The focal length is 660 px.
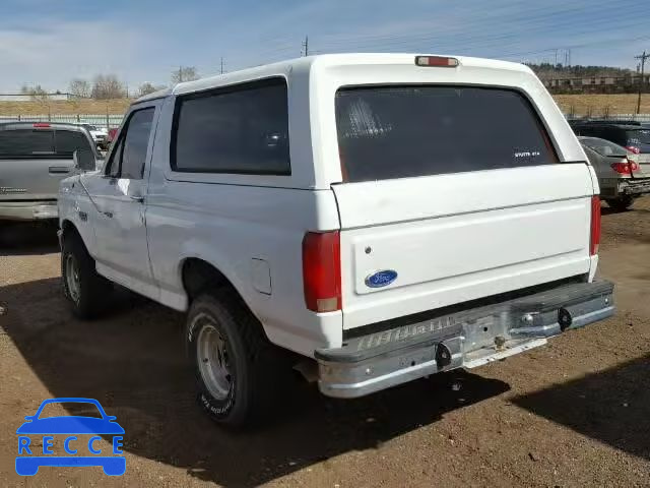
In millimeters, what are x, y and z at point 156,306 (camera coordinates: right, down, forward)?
(-1726, 641, 6738)

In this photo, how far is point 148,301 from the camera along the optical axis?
22.5 ft

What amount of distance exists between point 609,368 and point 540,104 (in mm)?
1997

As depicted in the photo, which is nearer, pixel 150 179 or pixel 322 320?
pixel 322 320

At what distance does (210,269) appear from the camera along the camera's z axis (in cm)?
400

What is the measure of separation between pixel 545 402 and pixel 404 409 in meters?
0.92

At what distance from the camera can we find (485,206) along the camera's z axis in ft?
11.6

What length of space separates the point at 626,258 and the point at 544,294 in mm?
5373

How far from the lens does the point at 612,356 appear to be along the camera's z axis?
16.4 ft

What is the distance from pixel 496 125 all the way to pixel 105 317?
4236mm

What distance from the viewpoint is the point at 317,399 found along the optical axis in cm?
442

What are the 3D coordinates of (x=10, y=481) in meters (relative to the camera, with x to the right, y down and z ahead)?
(-1.69, 1.28, 3.53)

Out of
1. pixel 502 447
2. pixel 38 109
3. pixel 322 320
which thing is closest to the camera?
pixel 322 320

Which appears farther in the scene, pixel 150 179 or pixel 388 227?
pixel 150 179

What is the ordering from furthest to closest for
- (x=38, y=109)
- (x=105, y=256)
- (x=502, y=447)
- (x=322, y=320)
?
(x=38, y=109) > (x=105, y=256) > (x=502, y=447) > (x=322, y=320)

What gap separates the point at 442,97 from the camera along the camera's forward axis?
151 inches

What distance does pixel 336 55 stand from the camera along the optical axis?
3361 mm

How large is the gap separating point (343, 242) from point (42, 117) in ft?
189

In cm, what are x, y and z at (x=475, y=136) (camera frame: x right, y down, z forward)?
(89, -63, 388)

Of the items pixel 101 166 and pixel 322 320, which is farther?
pixel 101 166

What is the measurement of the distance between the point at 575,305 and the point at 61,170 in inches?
309

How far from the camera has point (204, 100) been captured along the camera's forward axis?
425cm

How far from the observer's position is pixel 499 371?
4.80 m
